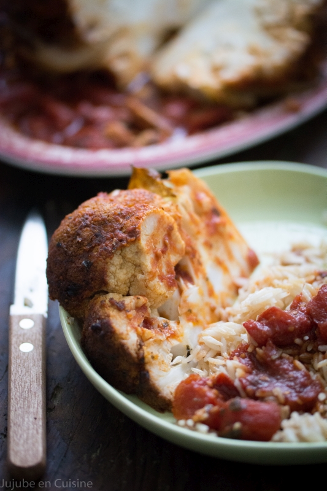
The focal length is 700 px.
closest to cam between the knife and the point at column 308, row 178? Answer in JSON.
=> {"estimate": "knife"}
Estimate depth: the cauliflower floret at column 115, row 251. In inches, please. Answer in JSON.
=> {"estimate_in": 14.1}
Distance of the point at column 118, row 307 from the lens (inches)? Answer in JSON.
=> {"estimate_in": 13.8}
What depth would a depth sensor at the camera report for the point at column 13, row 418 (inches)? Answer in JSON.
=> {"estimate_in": 13.6}
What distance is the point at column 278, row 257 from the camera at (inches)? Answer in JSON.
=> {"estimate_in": 17.8}
